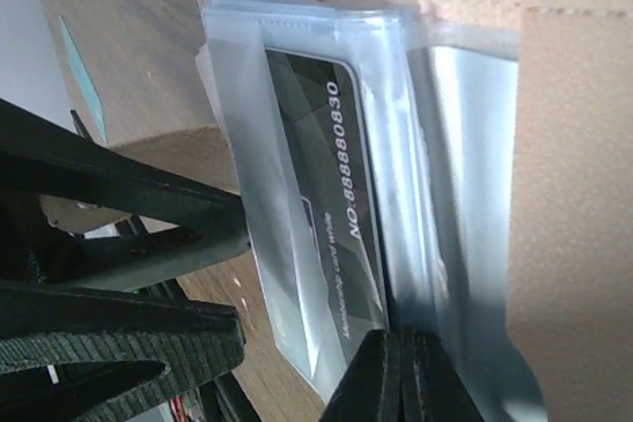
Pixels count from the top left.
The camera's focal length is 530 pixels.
| fingertip-to-credit card lateral offset | Left 0.013 m |
| Aim at the credit card image vertical direction | Up |
| fingertips to the credit card along approach axis | 0.009 m |
